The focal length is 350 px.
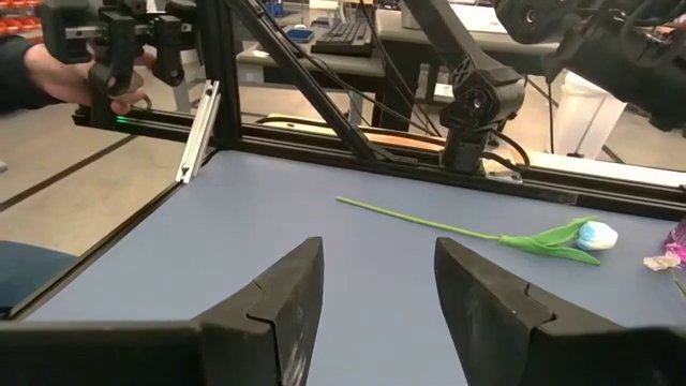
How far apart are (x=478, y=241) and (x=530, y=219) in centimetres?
9.6

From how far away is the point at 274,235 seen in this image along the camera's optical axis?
379mm

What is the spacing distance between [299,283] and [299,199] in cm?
37.1

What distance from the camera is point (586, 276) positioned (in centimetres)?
36.0

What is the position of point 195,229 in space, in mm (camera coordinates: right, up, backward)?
(-167, -39, -378)

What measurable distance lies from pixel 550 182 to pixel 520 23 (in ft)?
0.77

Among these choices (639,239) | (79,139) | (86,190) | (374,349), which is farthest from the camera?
(79,139)

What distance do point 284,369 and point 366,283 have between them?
27.0 centimetres

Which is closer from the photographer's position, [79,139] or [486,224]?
[486,224]

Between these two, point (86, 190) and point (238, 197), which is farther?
point (86, 190)

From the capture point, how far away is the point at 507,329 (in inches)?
2.56

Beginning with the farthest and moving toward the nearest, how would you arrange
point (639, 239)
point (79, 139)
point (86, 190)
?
1. point (79, 139)
2. point (86, 190)
3. point (639, 239)

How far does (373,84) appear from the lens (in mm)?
800

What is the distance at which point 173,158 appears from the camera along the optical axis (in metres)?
2.19

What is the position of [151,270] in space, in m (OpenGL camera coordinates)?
(-0.184, -0.072, -0.323)

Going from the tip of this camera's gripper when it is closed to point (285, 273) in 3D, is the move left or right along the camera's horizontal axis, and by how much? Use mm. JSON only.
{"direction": "left", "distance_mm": 24}

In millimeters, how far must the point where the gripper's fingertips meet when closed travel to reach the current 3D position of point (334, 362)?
185

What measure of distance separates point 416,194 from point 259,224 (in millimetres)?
209

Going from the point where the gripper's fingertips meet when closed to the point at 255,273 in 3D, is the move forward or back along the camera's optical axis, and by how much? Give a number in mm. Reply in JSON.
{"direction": "forward", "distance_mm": 220}

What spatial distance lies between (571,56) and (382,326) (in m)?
0.33

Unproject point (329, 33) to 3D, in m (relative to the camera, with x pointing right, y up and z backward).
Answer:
(-0.052, 0.454, -0.975)

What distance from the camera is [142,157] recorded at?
217.0 centimetres

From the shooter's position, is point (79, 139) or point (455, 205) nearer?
point (455, 205)

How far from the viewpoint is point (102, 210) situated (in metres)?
1.68

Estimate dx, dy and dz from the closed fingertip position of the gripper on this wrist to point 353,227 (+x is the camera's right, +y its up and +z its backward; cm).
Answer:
(-0.4, -2.0, -29.2)

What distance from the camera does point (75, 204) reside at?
5.594 ft

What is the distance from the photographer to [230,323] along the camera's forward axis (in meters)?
0.06
